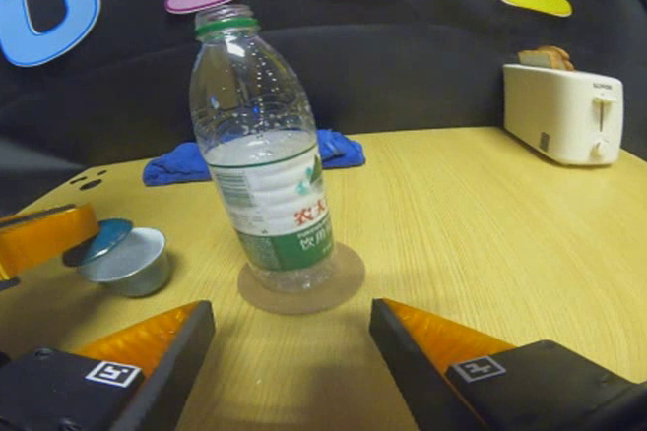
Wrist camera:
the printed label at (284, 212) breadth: 6.1 cm.
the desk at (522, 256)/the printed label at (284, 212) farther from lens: The desk.
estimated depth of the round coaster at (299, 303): 23.5 cm.
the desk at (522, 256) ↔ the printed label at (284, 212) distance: 21.8 cm.
